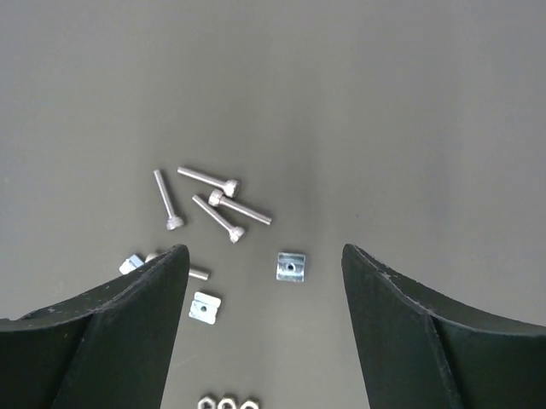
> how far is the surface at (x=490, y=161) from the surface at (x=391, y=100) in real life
I get 0.083 metres.
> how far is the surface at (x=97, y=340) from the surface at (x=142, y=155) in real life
I get 0.213 metres.
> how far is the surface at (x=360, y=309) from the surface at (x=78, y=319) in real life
I get 0.088 metres.
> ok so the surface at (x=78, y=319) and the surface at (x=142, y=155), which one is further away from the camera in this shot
That's the surface at (x=142, y=155).
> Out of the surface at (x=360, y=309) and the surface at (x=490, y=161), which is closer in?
Closer: the surface at (x=360, y=309)
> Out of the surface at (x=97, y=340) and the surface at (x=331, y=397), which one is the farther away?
I think the surface at (x=331, y=397).
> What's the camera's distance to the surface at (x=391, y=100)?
Its depth is about 0.243 metres.
